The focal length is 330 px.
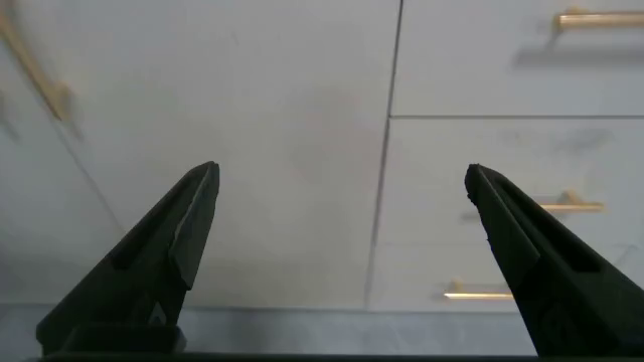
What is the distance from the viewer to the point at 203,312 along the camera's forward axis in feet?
2.554

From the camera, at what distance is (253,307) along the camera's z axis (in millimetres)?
787

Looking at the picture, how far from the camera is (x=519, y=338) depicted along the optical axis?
72.7 centimetres

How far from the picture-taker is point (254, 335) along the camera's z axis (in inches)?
28.92

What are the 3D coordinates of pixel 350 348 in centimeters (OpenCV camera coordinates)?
(6.6, 36.4, 70.5)

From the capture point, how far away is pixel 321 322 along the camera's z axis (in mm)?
749

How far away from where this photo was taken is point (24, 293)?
2.656 feet

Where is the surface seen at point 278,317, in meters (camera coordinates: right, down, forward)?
(-0.098, 0.320, 0.764)

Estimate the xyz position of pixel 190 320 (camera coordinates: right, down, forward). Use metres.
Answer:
(-0.305, 0.328, 0.764)

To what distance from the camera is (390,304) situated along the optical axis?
0.804 meters

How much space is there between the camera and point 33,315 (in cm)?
77.9

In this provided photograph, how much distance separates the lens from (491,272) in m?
0.703
